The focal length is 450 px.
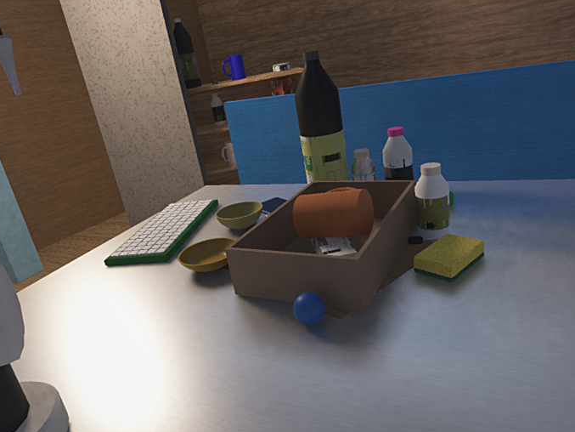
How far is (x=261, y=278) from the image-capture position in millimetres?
634

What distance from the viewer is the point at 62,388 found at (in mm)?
533

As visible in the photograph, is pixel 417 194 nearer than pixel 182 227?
Yes

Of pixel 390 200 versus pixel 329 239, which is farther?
pixel 390 200

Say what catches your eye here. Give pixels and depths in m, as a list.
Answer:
- keyboard (162, 234): 0.920 m
- ball (308, 308): 0.550 m
- sponge (448, 257): 0.622 m
- bottle (320, 123): 0.875 m

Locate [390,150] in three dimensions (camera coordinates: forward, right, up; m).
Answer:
(0.899, 0.204, 0.129)

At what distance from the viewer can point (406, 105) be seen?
44.91 inches

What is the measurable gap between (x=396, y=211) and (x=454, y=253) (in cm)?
10.7

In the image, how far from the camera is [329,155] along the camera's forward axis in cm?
89.7

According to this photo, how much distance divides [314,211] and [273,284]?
0.420 feet

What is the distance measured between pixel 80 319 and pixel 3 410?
27.1 centimetres

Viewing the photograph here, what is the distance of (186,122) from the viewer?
201.5 centimetres

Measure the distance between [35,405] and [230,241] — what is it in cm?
40.8

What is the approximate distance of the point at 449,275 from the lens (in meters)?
0.60

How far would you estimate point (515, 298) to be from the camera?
1.810 feet

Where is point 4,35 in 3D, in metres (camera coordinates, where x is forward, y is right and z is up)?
(0.777, -0.484, 0.309)

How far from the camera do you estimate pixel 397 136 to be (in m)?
0.89
